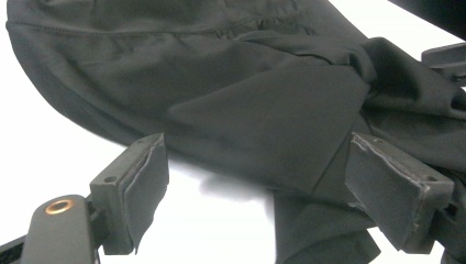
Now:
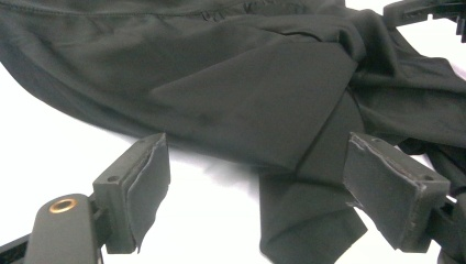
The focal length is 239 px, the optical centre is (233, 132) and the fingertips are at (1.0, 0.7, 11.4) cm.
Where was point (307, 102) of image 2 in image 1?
[321, 125]
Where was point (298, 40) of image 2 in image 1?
[310, 62]
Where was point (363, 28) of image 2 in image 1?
[373, 52]
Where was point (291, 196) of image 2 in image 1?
[306, 218]
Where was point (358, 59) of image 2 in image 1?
[370, 83]
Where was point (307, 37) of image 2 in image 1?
[319, 60]
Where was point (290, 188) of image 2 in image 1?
[305, 210]
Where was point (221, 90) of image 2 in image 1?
[238, 112]
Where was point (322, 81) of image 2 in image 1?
[335, 105]
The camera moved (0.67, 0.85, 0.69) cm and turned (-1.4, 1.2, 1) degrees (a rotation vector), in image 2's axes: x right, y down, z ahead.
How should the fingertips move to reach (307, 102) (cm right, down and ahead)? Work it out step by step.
Same point in image 1: (321, 125)
Lens distortion: small
With the camera's turn undone = (321, 125) rotated by (1.4, -1.2, -1) degrees = (315, 118)
Shift in y = 118 - 102 = 16 px
Pixels from centre = 118 - 132 = -14 px
Depth = (focal length * move down - pixels from centre * move ahead) / shift = (239 * 0.85 - (-14) * 0.69) / 16 = (203.15 - (-9.66)) / 16 = 212.81 / 16 = 13.3 cm
Right of the camera = (x - centre x) * depth / focal length = (307 - 233) * 13.3 / 239 = 4.1 cm
Down from the camera = (y - centre y) * depth / focal length = (102 - 132) * 13.3 / 239 = -1.7 cm
Offset = (right, down, depth) - fingertips = (4.1, -1.7, 13.3) - (1.0, 0.7, 11.4) = (3.1, -2.4, 1.9) cm
Between the fingers? no
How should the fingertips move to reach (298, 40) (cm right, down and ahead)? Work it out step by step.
Same point in image 1: (310, 62)
Lens distortion: small
With the camera's turn undone = (310, 62) rotated by (1.4, -1.2, -1) degrees = (304, 55)
Shift in y = 55 - 40 = 15 px
Pixels from centre = 55 - 132 = -77 px
Depth = (focal length * move down - pixels from centre * move ahead) / shift = (239 * 0.85 - (-77) * 0.69) / 15 = (203.15 - (-53.13)) / 15 = 256.28 / 15 = 17.1 cm
Right of the camera = (x - centre x) * depth / focal length = (298 - 233) * 17.1 / 239 = 4.7 cm
Down from the camera = (y - centre y) * depth / focal length = (40 - 132) * 17.1 / 239 = -6.6 cm
Offset = (right, down, depth) - fingertips = (4.7, -6.6, 17.1) - (1.0, 0.7, 11.4) = (3.7, -7.3, 5.7) cm
Between the fingers? no
